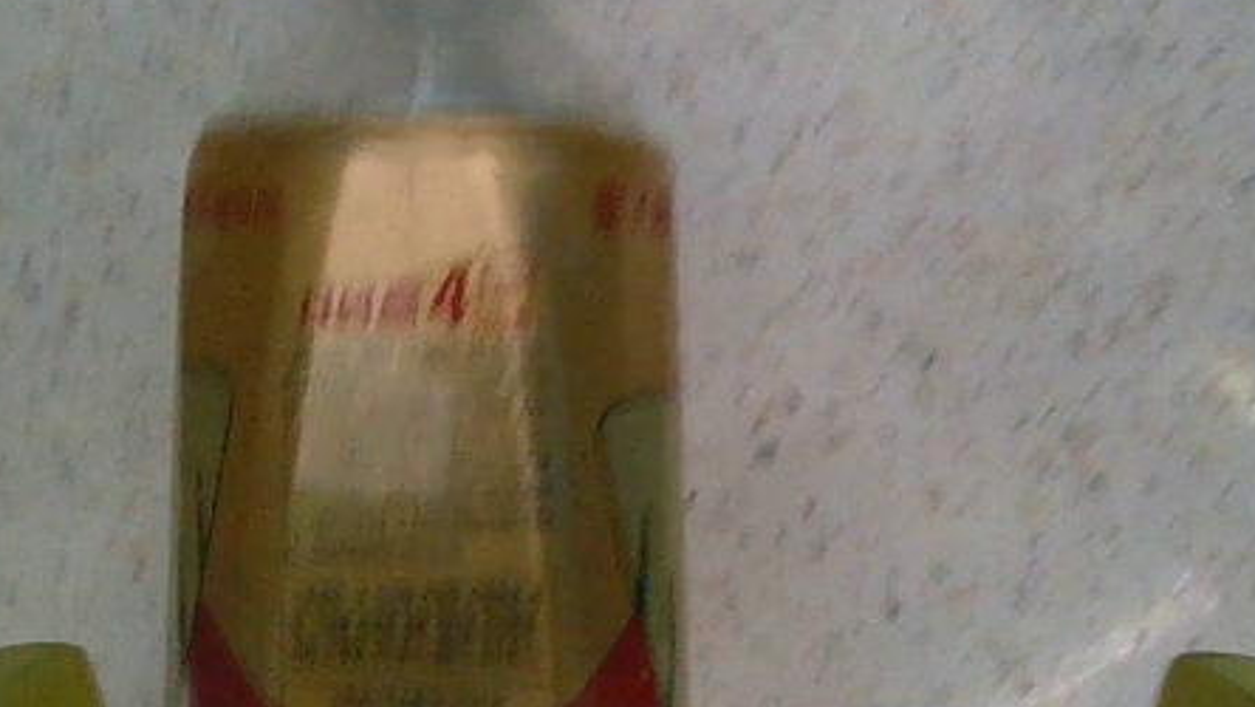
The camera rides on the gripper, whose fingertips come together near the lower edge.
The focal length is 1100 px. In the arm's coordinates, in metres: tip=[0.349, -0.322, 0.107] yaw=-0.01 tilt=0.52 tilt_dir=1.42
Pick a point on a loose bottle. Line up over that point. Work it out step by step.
Loose bottle: pixel (425, 530)
Going straight down, the gripper lands at: (603, 618)
Offset right in the image: about -0.020 m
Offset up in the image: about 0.011 m
Image right, in the arm's axes = (cos(yaw), sin(yaw)) = (cos(-0.01), sin(-0.01)) = (1.000, -0.010)
Image up, in the arm's axes = (-sin(yaw), cos(yaw)) = (0.010, 1.000)
Move = offset right * image right + offset up * image up = -0.020 * (1.000, -0.010) + 0.011 * (0.010, 1.000) = (-0.020, 0.011) m
New position = tip + move = (0.349, -0.322) + (-0.020, 0.011) = (0.329, -0.311) m
Length of the move = sqrt((-0.020)^2 + 0.011^2) = 0.023 m
Lined up before moving (within 0.02 m)? 0.023 >= 0.02, so no
